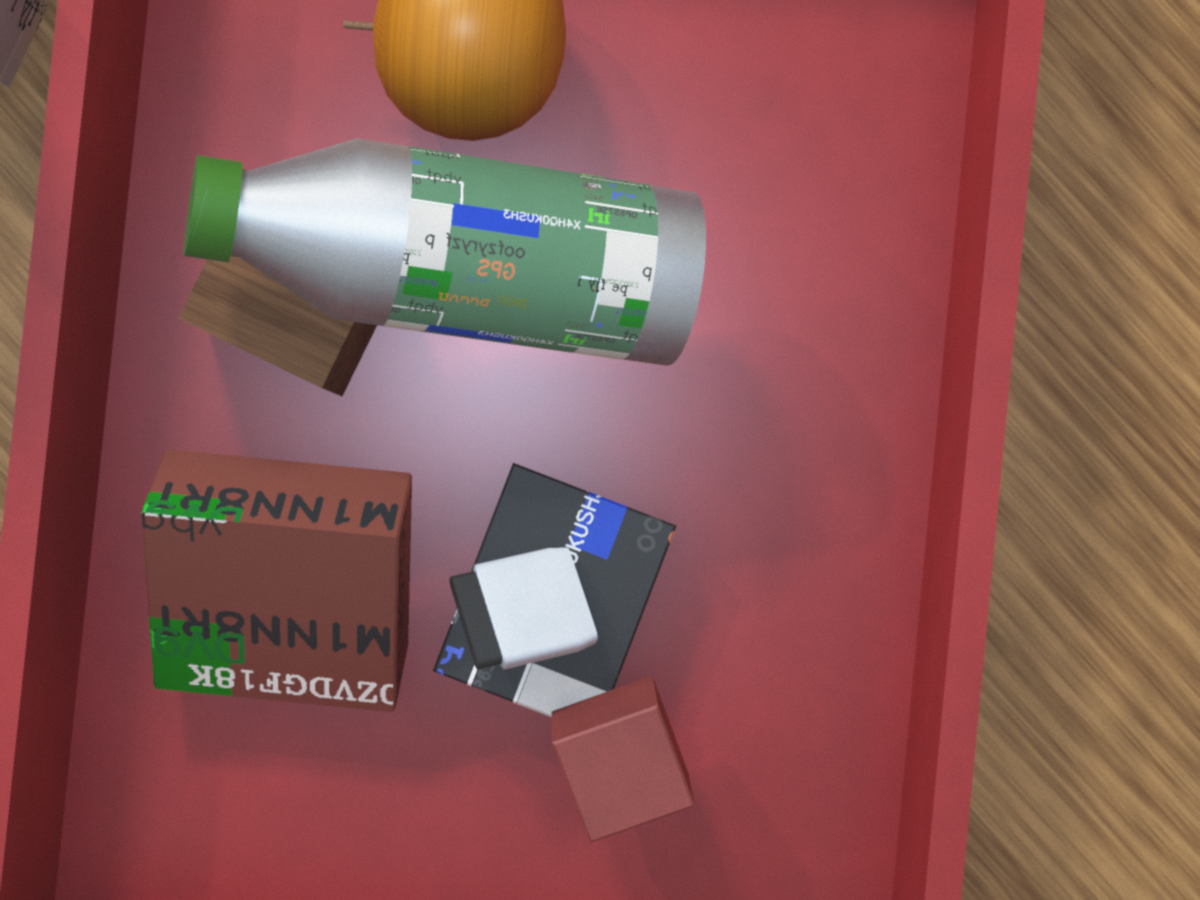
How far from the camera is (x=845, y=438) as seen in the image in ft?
2.47

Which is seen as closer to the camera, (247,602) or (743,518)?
(247,602)

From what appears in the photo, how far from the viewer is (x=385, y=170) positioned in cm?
65.5

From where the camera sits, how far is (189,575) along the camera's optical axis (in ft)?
2.29

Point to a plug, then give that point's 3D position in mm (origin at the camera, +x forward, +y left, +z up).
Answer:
(523, 609), at (705, 24, -50)

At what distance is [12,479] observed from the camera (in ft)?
2.25

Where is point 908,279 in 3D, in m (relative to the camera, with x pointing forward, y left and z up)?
(0.755, -0.104, 0.057)

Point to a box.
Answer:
(278, 579)

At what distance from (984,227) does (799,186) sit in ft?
0.28

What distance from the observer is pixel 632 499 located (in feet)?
2.48

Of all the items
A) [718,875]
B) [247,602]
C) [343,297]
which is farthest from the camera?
[718,875]

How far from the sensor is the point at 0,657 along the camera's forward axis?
0.68m

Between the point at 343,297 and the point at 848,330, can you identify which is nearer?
the point at 343,297

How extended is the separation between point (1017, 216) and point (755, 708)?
0.19 m

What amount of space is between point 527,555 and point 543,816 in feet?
0.32

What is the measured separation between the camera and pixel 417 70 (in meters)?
0.70

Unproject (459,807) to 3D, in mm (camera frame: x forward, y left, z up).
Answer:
(752, 47, -119)

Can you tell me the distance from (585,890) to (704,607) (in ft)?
0.34

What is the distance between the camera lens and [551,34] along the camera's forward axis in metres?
0.71
